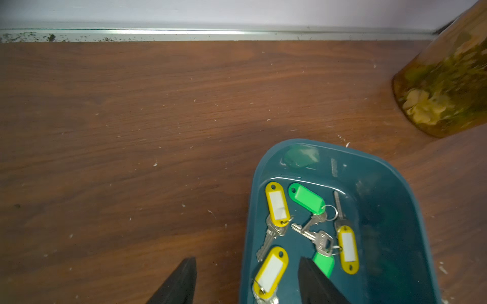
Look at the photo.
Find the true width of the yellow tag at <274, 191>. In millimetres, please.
22 millimetres.
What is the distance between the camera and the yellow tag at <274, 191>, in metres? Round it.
0.20 metres.
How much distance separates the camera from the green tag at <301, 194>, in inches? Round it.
8 inches.
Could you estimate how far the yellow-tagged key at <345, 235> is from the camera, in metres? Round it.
0.20 metres.
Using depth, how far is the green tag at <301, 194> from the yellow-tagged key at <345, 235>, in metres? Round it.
0.07 metres.
